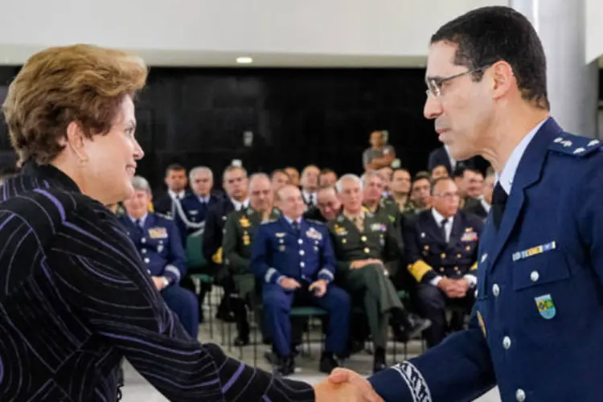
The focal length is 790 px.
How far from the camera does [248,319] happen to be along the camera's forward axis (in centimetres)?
674

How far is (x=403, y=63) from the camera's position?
959 centimetres

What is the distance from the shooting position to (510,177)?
1.57 metres

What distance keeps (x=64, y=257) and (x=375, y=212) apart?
484 cm

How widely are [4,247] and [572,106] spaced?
374 cm

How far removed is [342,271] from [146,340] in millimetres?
4304

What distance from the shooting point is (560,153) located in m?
1.48

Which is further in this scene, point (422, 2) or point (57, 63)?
point (422, 2)

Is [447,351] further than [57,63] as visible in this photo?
Yes

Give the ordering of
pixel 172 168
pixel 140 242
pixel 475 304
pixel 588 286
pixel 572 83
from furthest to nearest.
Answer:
1. pixel 172 168
2. pixel 140 242
3. pixel 572 83
4. pixel 475 304
5. pixel 588 286

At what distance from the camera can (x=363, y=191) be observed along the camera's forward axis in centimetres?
625

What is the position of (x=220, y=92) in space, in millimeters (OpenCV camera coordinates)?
(-1115, -1503, 10891)

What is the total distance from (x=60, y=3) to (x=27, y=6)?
307 millimetres

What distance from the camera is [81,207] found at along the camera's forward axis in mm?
1367

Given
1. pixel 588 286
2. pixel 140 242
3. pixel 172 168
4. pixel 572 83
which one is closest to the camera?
pixel 588 286

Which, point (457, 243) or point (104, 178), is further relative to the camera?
point (457, 243)

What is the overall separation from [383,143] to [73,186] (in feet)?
28.3

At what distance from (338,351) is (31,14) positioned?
4.57 m

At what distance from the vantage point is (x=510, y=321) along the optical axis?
4.85ft

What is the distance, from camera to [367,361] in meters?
5.66

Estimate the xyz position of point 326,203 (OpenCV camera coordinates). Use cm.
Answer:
(21, 2, 649)

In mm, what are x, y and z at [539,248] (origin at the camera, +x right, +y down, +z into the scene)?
(434, 87, 1438)

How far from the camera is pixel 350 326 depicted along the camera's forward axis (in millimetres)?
5477
